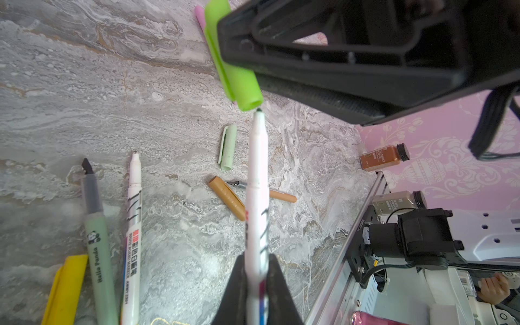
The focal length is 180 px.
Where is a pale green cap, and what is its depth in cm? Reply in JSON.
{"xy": [227, 148], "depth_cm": 22.4}
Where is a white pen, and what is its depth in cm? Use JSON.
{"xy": [254, 197], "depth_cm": 7.5}
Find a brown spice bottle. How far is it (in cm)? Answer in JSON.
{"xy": [384, 157], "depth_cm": 48.3}
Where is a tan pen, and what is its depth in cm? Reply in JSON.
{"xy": [282, 195], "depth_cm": 26.7}
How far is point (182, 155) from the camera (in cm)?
19.5
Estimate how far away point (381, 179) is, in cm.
61.0
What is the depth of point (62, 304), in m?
0.111
